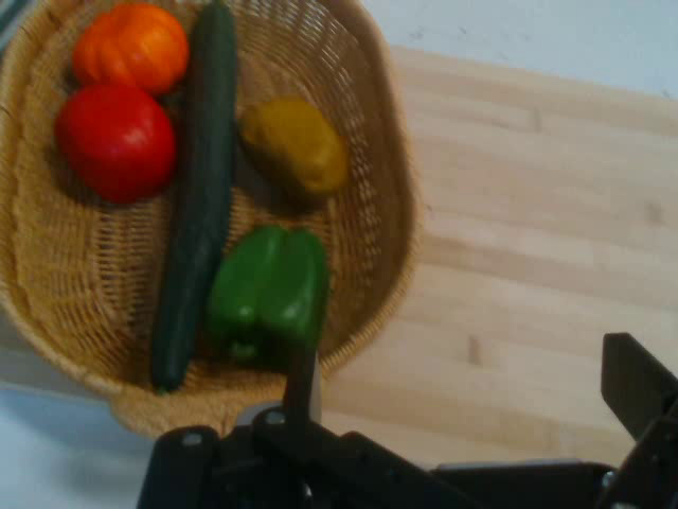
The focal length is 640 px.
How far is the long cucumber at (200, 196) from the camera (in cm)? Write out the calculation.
Physical size ≈ 3.7 cm
Edge pixels: (176, 193), (231, 200)
Size in pixels = √((231 − 176)² + (200 − 193)²) = 55 px
Distance = focal length × physical size / size in pixels = 640 × 3.7 / 55 = 43.1 cm
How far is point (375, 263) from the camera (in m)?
0.438
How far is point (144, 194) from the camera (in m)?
0.449
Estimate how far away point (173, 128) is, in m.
0.451
